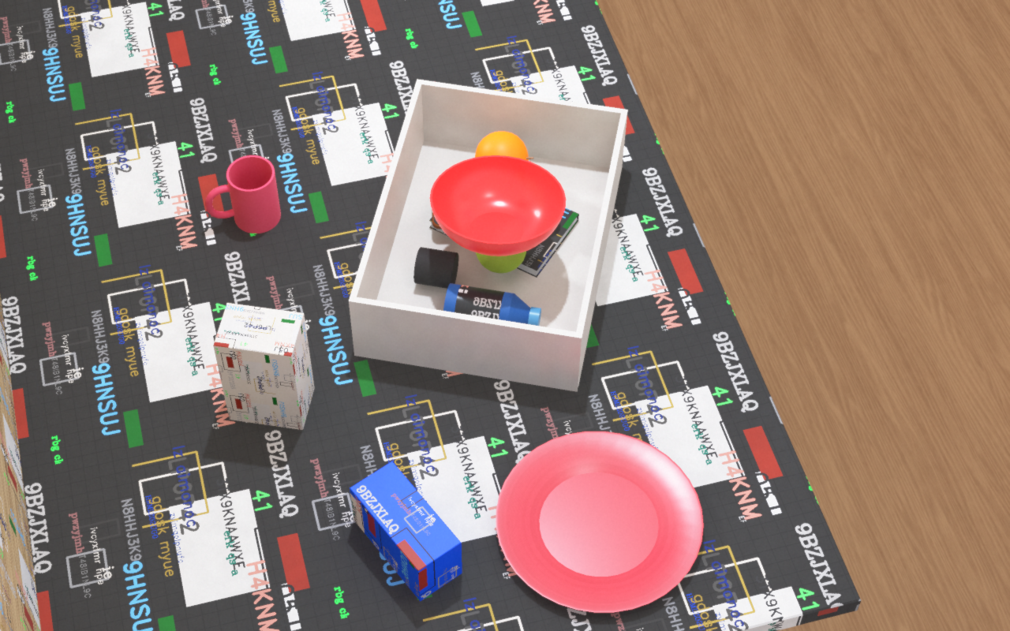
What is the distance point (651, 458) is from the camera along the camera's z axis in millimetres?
2138

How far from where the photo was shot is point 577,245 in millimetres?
2358

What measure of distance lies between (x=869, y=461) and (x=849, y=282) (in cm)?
41.7

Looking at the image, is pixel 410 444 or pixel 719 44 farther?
pixel 719 44

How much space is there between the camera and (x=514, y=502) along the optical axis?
209.9 cm

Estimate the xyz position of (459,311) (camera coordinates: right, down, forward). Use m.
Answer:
(-0.060, -0.005, 2.227)

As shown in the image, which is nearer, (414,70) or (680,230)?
(680,230)

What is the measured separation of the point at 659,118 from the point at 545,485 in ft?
5.470

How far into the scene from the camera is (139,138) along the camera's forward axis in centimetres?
247.4

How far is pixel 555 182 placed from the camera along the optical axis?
225.0cm

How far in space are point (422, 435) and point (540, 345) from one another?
0.193m

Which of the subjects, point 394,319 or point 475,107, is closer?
point 394,319

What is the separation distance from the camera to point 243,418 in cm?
217.5

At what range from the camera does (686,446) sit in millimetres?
2166

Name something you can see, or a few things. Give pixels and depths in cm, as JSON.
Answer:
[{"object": "bottle", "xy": [490, 304], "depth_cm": 222.4}, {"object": "bowl", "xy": [497, 204], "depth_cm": 229.2}]

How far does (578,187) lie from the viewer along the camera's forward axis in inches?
95.36

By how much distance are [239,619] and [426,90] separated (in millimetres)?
802

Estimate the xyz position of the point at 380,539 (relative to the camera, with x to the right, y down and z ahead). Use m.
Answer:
(-0.150, 0.269, 2.035)
